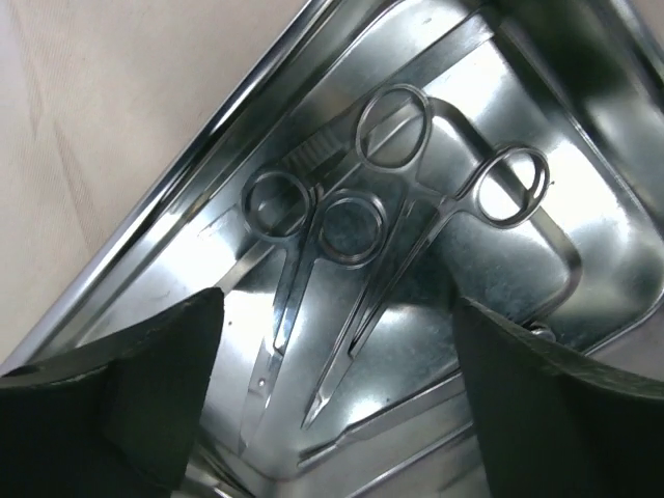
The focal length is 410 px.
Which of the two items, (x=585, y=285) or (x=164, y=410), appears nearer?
(x=164, y=410)

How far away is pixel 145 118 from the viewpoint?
137 millimetres

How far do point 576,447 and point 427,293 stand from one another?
0.274 ft

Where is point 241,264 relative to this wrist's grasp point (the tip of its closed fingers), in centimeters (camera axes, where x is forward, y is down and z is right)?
(0.5, -1.4, -3.6)

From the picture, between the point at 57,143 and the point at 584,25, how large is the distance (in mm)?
176

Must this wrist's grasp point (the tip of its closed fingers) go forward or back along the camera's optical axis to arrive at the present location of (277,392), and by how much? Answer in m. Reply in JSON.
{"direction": "forward", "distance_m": 0.026}

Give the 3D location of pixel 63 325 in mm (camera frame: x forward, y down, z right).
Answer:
(171, 31, -117)

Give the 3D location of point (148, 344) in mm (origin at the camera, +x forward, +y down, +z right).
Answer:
(93, 21, -44)

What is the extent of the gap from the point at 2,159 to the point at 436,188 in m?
0.157

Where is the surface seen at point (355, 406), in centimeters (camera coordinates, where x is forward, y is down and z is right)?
(17.4, 6.6, 0.7)

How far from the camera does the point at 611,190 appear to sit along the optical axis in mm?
133

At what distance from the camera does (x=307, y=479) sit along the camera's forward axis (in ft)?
0.633

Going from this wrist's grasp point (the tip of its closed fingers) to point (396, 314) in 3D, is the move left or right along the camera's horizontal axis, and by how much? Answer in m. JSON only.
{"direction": "right", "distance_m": 0.023}

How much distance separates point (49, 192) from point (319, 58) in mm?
111

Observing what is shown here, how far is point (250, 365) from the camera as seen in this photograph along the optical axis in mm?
171

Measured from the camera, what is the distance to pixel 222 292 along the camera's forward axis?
0.502ft

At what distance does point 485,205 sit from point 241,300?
0.319 feet

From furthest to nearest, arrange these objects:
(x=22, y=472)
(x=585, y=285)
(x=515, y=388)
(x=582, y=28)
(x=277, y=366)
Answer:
(x=277, y=366) → (x=585, y=285) → (x=582, y=28) → (x=515, y=388) → (x=22, y=472)

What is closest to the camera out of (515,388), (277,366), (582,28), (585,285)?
(515,388)

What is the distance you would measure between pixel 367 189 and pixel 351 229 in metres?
0.016

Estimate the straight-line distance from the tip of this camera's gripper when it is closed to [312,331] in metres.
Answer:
0.021

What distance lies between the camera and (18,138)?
0.143 m

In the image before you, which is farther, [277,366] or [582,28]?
[277,366]

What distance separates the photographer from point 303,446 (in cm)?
18.5

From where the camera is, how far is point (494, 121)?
128 millimetres

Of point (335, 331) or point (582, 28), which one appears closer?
point (582, 28)

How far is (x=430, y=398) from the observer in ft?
0.555
